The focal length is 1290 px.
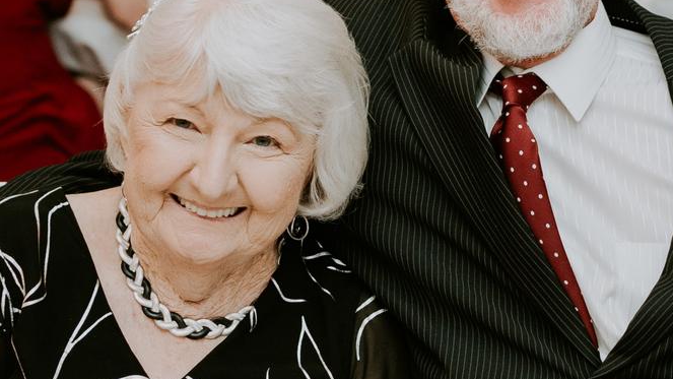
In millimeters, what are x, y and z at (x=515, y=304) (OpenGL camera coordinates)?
(218, -140, -1568)

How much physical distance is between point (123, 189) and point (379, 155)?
322mm

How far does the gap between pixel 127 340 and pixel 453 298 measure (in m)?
0.39

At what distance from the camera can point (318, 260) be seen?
5.37 feet

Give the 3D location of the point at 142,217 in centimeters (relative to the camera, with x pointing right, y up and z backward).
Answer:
(-23, -3, -154)

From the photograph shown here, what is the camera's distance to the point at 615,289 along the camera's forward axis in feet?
5.27

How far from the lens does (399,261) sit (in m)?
1.60

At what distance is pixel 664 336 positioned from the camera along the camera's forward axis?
1.50 meters

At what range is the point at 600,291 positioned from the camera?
5.31ft

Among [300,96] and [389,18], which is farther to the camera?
[389,18]

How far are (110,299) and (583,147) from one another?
2.06 ft

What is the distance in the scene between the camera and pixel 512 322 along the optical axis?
1.56 meters

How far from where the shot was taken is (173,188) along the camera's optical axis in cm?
150

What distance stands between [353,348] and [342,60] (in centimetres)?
35

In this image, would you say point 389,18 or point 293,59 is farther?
point 389,18

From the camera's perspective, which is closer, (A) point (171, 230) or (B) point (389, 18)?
(A) point (171, 230)

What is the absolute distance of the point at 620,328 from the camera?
160 centimetres

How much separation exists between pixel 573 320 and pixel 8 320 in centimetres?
67

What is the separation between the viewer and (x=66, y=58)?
3048mm

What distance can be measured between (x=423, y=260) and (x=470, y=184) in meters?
0.11

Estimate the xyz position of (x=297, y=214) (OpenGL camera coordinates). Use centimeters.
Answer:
(-5, -3, -163)
